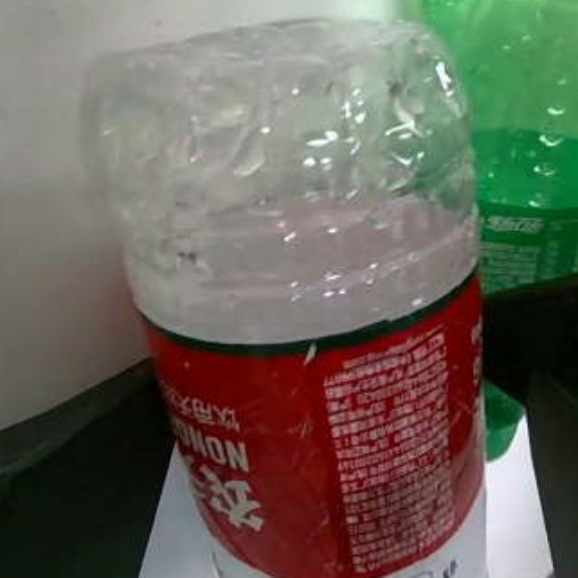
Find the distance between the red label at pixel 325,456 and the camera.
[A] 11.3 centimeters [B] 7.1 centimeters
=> [A] 11.3 centimeters
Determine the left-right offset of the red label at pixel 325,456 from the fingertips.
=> 0.2 centimeters left.
